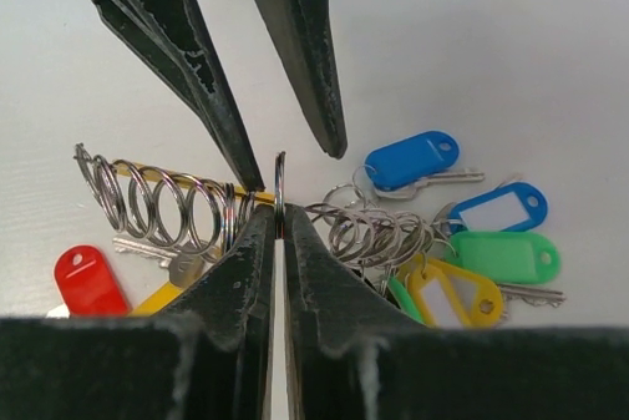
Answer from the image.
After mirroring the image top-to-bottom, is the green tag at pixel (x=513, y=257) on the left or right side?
right
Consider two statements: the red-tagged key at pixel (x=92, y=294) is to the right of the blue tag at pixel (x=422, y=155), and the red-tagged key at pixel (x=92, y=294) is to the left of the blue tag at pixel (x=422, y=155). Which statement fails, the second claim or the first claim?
the first claim
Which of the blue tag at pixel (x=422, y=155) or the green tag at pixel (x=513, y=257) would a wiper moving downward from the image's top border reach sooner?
the blue tag
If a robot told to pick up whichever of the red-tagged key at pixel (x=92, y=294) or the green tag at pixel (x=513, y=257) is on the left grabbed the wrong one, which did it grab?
the green tag
